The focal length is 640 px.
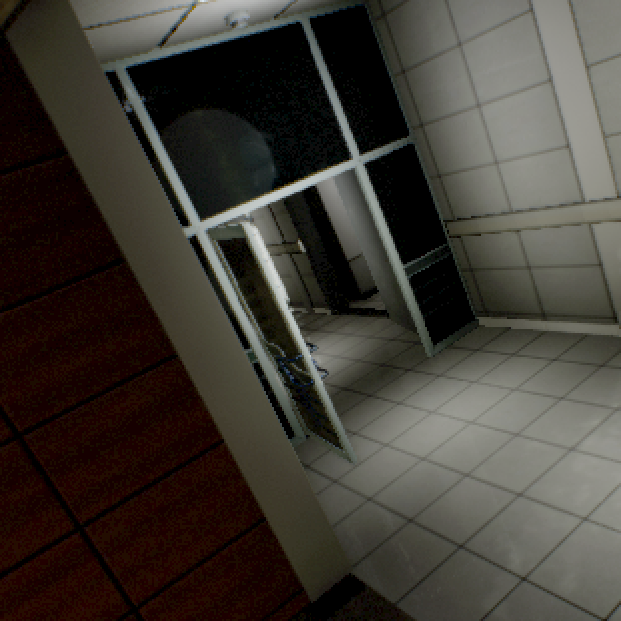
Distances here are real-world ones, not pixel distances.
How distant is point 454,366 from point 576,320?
1.20 metres

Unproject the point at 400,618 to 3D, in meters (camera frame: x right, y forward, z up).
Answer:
(0.47, 3.14, -1.58)

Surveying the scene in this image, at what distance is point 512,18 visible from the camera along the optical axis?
182 inches

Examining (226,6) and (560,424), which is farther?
(226,6)

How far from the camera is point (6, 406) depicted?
2.98 metres

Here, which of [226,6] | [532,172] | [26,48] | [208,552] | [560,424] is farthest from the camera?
[532,172]

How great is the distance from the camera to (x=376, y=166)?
6.01 meters

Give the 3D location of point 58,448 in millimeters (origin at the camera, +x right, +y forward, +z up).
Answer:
(-1075, 3061, -626)

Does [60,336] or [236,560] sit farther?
[236,560]

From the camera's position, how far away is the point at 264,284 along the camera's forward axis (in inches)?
187

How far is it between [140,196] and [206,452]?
127 centimetres

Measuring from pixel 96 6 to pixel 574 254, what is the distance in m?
3.69

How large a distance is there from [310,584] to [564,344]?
10.1 feet

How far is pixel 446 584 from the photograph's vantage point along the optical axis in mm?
3209

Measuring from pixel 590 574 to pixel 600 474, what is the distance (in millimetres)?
799

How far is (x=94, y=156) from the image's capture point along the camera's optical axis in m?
3.08

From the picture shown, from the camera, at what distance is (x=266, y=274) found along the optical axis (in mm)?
4552

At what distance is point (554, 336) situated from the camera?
5.53m

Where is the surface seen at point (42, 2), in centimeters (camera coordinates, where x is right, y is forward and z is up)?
(-105, 299, 125)

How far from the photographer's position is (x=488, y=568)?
3.17 metres

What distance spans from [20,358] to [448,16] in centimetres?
408

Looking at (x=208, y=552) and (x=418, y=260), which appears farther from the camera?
(x=418, y=260)

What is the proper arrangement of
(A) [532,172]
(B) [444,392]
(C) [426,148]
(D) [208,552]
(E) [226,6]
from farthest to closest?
1. (C) [426,148]
2. (B) [444,392]
3. (A) [532,172]
4. (E) [226,6]
5. (D) [208,552]
